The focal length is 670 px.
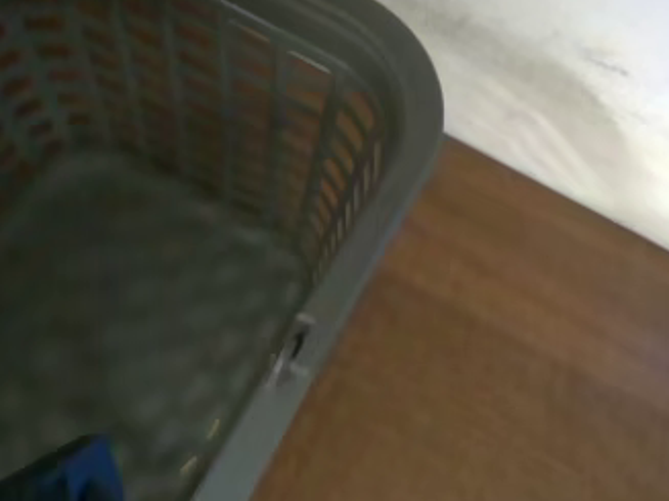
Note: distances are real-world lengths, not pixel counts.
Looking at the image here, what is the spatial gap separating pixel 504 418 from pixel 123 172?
1.192ft

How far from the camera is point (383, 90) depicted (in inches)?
12.66

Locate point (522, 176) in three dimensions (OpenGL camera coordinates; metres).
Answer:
(0.182, 0.071, -0.622)

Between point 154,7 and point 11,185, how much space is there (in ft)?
0.72

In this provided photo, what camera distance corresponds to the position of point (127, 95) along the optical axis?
1.592 ft

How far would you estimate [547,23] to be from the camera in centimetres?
46.5

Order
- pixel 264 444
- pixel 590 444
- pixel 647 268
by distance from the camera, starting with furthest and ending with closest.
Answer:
pixel 647 268 > pixel 590 444 > pixel 264 444

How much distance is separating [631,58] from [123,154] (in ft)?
1.30

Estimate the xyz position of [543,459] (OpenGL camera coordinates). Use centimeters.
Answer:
(17.0, -17.1, -52.4)

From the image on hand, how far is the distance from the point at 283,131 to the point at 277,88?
4.0cm

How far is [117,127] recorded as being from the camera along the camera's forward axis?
20.98 inches

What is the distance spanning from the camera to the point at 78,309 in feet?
1.70

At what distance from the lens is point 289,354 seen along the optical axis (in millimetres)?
264

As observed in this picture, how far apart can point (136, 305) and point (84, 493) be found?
0.44 meters

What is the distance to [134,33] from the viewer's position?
1.376 feet

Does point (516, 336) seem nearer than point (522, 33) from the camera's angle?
No

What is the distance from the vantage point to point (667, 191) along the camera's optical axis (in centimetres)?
54.0

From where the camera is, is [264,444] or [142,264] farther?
[142,264]

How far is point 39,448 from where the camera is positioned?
482mm

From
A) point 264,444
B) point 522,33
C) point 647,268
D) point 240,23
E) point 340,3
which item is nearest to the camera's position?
point 264,444

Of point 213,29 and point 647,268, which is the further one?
point 647,268

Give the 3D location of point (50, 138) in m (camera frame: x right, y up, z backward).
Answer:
(-0.208, 0.085, -0.537)

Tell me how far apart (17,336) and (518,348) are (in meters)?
0.38
